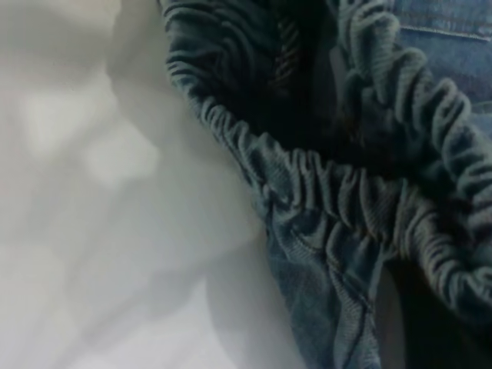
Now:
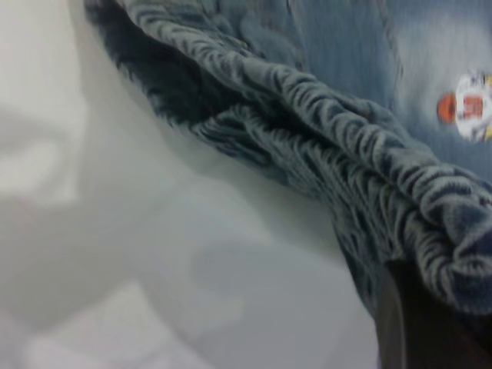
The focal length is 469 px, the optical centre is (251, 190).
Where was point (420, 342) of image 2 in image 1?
on the gripper
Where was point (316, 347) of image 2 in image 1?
out of view
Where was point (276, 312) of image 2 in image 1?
out of view
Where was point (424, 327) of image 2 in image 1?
on the gripper
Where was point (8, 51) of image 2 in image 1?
out of view
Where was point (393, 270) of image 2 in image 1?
on the gripper
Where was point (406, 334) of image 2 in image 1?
on the gripper
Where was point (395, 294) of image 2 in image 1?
on the gripper
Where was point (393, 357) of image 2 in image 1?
on the gripper
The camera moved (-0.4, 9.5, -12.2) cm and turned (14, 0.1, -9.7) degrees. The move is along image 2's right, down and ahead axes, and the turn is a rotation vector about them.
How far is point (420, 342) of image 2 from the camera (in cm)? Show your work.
Match in image 1: it moves with the camera, so can't triangulate
Depth ≈ 8.4 cm
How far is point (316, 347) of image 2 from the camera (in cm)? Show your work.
Match in image 1: out of view, so can't triangulate
Depth ≈ 38.9 cm
